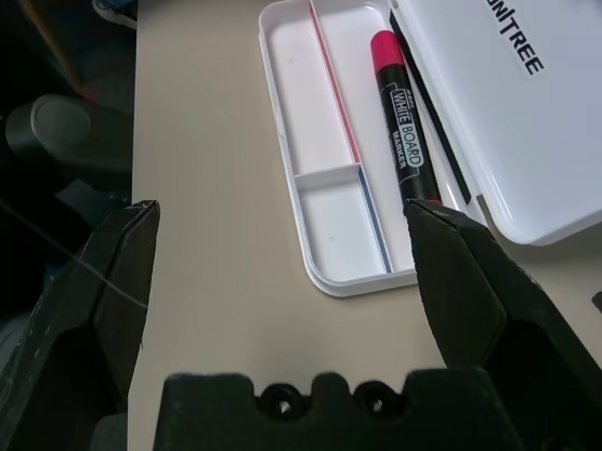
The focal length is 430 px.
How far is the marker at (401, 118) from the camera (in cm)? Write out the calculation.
Physical span ≈ 1.6 cm
Edges: (387, 122), (417, 115)
Apparent span = √((417 − 387)² + (122 − 115)²) = 31 px
Distance from the camera = focal length × physical span / apparent span = 430 × 1.6 / 31 = 22.2 cm
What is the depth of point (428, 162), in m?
0.21
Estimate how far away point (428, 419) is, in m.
0.06
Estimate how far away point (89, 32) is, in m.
1.49
